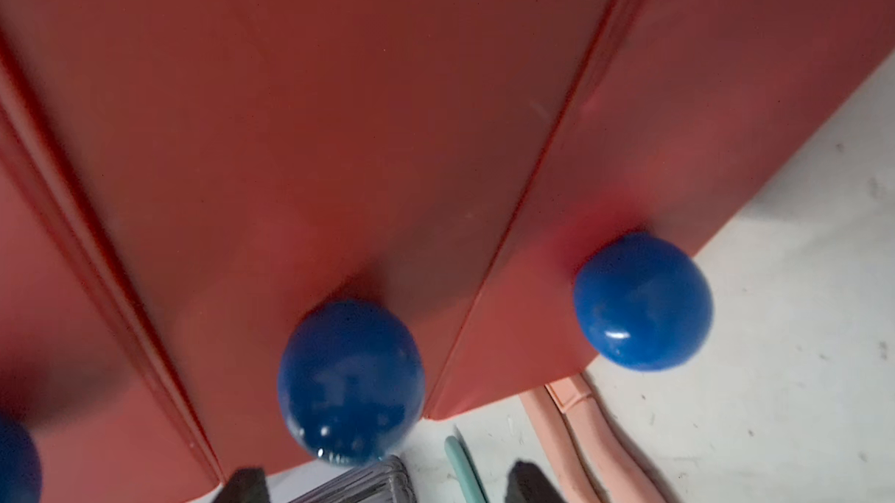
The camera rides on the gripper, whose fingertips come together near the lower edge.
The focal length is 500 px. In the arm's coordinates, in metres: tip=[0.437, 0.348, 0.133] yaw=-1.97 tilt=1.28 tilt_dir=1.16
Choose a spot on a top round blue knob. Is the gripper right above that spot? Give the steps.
Top round blue knob: at (641, 286)
Going straight down, the gripper lands at: (382, 494)
Gap right in the image ~ -0.014 m (as if seen from straight overhead; perspective puts the point's pixel right of the landing spot)
Gap up in the image ~ 0.025 m
Image right, in the arm's axes = (cos(yaw), sin(yaw)) = (cos(-1.97), sin(-1.97)) = (-0.389, -0.921)
Image up, in the arm's axes = (-sin(yaw), cos(yaw)) = (0.921, -0.389)
Move = gap right * image right + gap up * image up = -0.014 * (-0.389, -0.921) + 0.025 * (0.921, -0.389) = (0.028, 0.003) m
Target = tip + move = (0.437, 0.348) + (0.028, 0.003) = (0.465, 0.351) m
Distance to move = sqrt(0.028**2 + 0.003**2) = 0.028 m
Lined up (within 0.02 m)? 0.028 >= 0.02, so no
